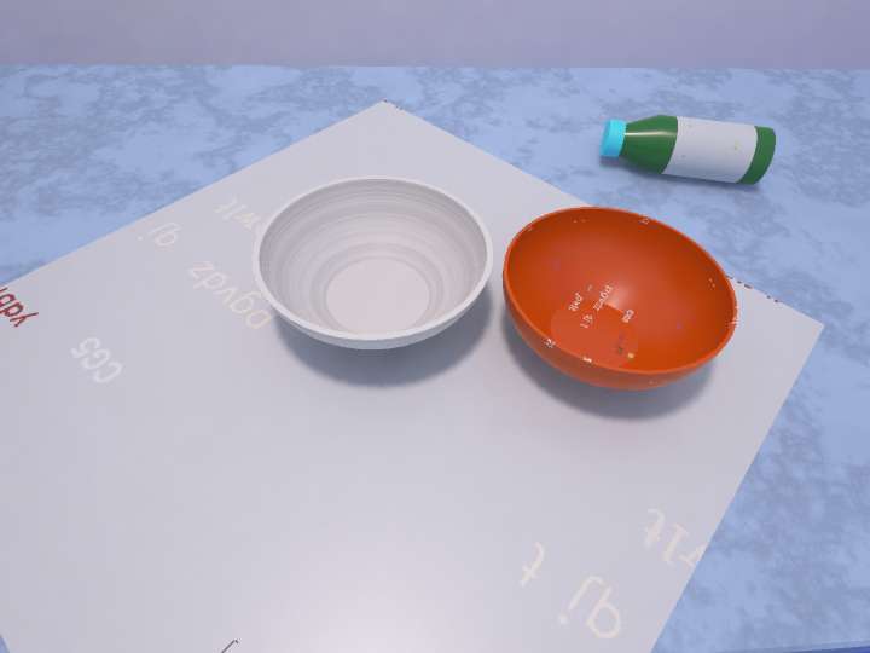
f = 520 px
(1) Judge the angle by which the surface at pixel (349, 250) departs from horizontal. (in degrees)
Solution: approx. 39°
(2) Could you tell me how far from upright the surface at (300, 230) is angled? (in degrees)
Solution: approx. 33°
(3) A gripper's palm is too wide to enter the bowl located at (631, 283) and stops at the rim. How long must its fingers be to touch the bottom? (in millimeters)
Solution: approx. 50 mm
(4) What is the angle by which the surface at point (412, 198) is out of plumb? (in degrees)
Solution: approx. 25°
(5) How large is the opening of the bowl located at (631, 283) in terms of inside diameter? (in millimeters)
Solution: approx. 129 mm
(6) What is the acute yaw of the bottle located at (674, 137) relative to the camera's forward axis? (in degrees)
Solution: approx. 83°
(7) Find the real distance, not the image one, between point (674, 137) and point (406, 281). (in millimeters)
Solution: approx. 261 mm
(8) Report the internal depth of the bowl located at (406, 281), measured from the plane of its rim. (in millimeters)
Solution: approx. 44 mm
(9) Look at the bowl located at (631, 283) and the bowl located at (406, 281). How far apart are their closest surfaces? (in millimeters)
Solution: approx. 7 mm
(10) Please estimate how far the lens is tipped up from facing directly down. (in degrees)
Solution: approx. 39°
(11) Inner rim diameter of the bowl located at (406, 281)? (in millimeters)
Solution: approx. 137 mm
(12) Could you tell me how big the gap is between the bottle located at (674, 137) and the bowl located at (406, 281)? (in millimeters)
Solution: approx. 179 mm
